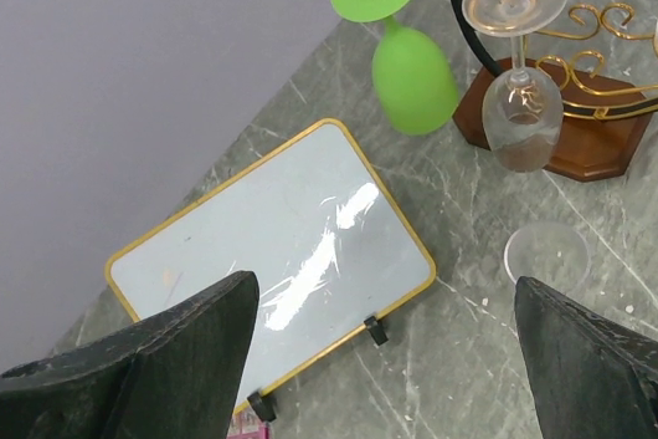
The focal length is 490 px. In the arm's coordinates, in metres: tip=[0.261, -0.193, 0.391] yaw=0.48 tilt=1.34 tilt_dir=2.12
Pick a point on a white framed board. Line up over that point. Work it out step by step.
White framed board: pixel (273, 251)
Going straight down, the gripper lands at: (504, 408)
Error right in the image ≈ -0.218 m
Error up in the image ≈ 0.152 m
Image right, in the arm's axes = (cos(yaw), sin(yaw)) = (cos(0.48), sin(0.48)) = (0.887, 0.462)
Image up, in the arm's axes = (-sin(yaw), cos(yaw)) = (-0.462, 0.887)
Move = error right * image right + error up * image up = -0.218 * (0.887, 0.462) + 0.152 * (-0.462, 0.887) = (-0.264, 0.034) m
Goal = tip + move = (0.261, -0.193) + (-0.264, 0.034) = (-0.003, -0.159) m
Distance to move = sqrt((-0.264)^2 + 0.034^2) = 0.266 m
Lined up before the move (within 0.02 m)? 0.266 >= 0.02, so no
